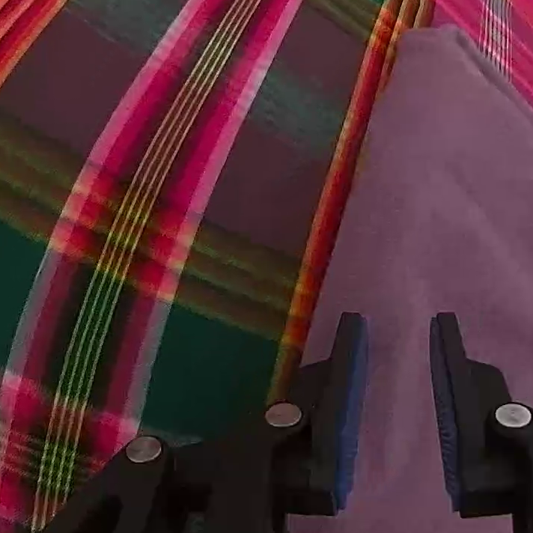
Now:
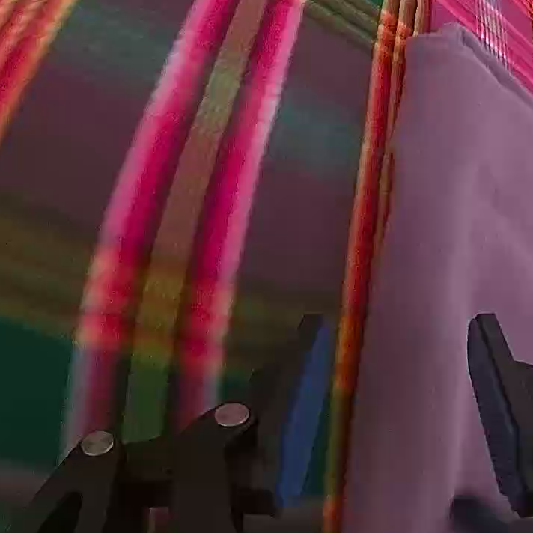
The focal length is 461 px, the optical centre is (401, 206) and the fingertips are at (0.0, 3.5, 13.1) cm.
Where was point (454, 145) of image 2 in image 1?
[431, 131]
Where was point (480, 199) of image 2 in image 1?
[456, 190]
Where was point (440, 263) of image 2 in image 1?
[405, 243]
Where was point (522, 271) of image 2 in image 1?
[496, 268]
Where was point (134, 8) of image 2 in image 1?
out of view
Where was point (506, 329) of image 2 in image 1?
[464, 328]
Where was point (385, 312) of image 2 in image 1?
[342, 282]
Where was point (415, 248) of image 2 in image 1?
[381, 225]
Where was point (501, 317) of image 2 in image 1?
[461, 316]
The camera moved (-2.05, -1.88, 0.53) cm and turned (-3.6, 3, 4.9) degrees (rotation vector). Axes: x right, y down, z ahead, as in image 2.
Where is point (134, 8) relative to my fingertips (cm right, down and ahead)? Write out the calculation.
In image 1: out of view, so can't triangulate
Depth by eye ≈ 11.5 cm
Right of the camera ≈ -8.2 cm
Down from the camera ≈ -6.1 cm
Offset = (right, down, depth) - fingertips = (-8.2, -6.1, 11.5) - (0.0, 3.5, 13.1) = (-8.2, -9.6, -1.6) cm
If I closed now, would that point be between the fingertips? no
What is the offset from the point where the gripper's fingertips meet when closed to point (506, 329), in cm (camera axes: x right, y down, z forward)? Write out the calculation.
In image 1: (464, 328)
Lens distortion: small
With the camera's turn undone = (464, 328) rotated by (3.6, -3, -4.9) degrees = (448, 292)
Parallax in x = 448 - 506 = -58 px
Pixels from centre = 448 - 401 = 47 px
Depth = (focal length × move right - pixels from centre × move ahead) / parallax = (461 × (-2.05) - 47 × 0.53) / (-58) = (-945.05 - 24.91) / (-58) = -969.96 / (-58) = 16.7 cm
Right of the camera ≈ 4.0 cm
Down from the camera ≈ 4.7 cm
Offset = (right, down, depth) - fingertips = (4.0, 4.7, 16.7) - (0.0, 3.5, 13.1) = (4.0, 1.2, 3.6) cm
If I closed now, would that point be between the fingertips? no
